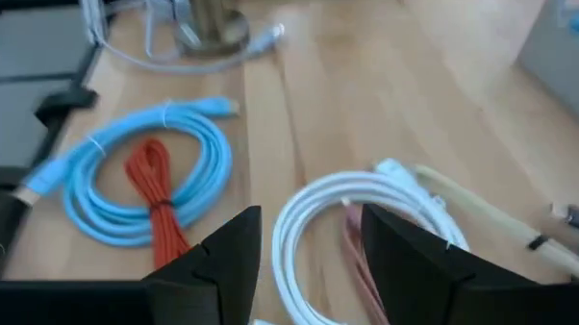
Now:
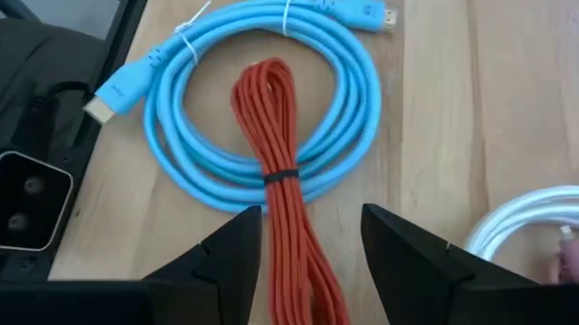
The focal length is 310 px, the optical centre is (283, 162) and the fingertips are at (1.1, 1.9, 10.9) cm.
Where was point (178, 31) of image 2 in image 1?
[89, 136]
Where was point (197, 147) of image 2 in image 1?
[102, 205]
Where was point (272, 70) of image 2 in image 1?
[151, 146]
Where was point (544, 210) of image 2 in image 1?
[328, 189]
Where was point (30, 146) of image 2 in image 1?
out of view
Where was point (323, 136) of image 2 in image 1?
[193, 181]
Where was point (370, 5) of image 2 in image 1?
[219, 101]
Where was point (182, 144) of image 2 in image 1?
[91, 206]
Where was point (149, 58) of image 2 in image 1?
[68, 155]
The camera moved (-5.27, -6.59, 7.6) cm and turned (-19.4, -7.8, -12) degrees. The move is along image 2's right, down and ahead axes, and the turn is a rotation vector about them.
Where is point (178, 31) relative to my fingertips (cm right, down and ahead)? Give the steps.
Match in image 1: (89, 136)
Lens distortion: small
Without the rotation = (89, 136) rotated by (19.4, 7.8, 12) degrees = (147, -9)
Parallax in y = -9 − 31 = -40 px
Pixels from centre = -9 − 162 = -171 px
Depth = (focal length × move down − pixels from centre × move ahead) ÷ parallax = (310 × (-6.59) − (-171) × 7.6) ÷ (-40) = (-2042.9 − (-1299.6)) ÷ (-40) = -743.3 ÷ (-40) = 18.6 cm
Right of the camera = (x − centre x) × depth ÷ focal length = (178 − 283) × 18.6 ÷ 310 = -6.3 cm
Down from the camera = (y − centre y) × depth ÷ focal length = (31 − 162) × 18.6 ÷ 310 = -7.9 cm
Offset = (right, down, depth) − fingertips = (-6.3, -7.9, 18.6) − (1.1, 1.9, 10.9) = (-7.4, -9.8, 7.7) cm
Is that point where the fingertips would close? no
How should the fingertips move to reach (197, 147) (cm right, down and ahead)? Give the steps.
Match in image 1: (102, 205)
Lens distortion: small
Without the rotation = (102, 205) rotated by (19.4, 7.8, 12) degrees = (156, 67)
Parallax in y = 67 − 147 = -80 px
Pixels from centre = 67 − 162 = -95 px
Depth = (focal length × move down − pixels from centre × move ahead) ÷ parallax = (310 × (-6.59) − (-95) × 7.6) ÷ (-80) = (-2042.9 − (-722)) ÷ (-80) = -1320.9 ÷ (-80) = 16.5 cm
Right of the camera = (x − centre x) × depth ÷ focal length = (197 − 283) × 16.5 ÷ 310 = -4.6 cm
Down from the camera = (y − centre y) × depth ÷ focal length = (147 − 162) × 16.5 ÷ 310 = -0.8 cm
Offset = (right, down, depth) − fingertips = (-4.6, -0.8, 16.5) − (1.1, 1.9, 10.9) = (-5.7, -2.7, 5.6) cm
Is that point where the fingertips would close? no
